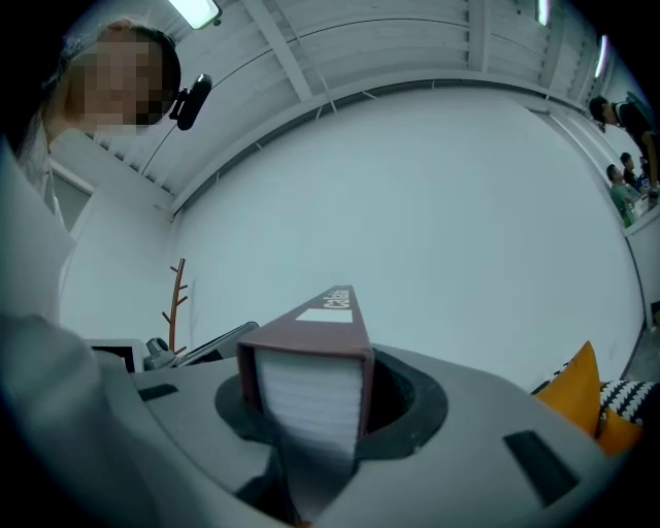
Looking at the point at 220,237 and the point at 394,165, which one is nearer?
the point at 394,165

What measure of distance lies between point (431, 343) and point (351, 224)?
1.756ft

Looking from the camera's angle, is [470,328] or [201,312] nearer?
[470,328]

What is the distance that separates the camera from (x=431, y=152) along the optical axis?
62.8 centimetres

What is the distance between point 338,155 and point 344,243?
590 mm

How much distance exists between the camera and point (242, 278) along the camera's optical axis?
0.74 meters

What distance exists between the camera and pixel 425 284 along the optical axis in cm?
48.5

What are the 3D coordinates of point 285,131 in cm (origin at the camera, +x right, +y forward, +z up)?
(-42.5, 114.2, 120.8)

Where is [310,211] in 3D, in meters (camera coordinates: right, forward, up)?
(-0.101, 0.732, 0.252)

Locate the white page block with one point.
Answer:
[309,396]

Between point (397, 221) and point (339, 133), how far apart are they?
31.96 inches

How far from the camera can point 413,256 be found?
526 millimetres

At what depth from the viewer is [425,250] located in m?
0.52

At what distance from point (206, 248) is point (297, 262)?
82.1 centimetres

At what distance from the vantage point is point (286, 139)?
1.09m

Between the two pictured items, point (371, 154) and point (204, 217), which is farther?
point (204, 217)

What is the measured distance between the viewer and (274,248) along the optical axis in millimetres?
732

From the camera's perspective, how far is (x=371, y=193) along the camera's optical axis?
0.66m
